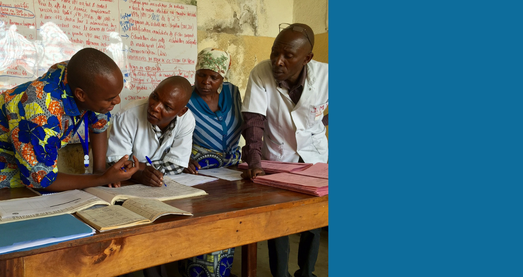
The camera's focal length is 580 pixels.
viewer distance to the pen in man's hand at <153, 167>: 2.25 meters
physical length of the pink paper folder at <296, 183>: 0.29 meters
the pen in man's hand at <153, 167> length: 0.15 meters
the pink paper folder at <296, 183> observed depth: 2.19 meters
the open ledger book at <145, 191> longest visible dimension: 0.43 meters
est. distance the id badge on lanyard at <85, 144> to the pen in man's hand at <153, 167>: 0.27 meters
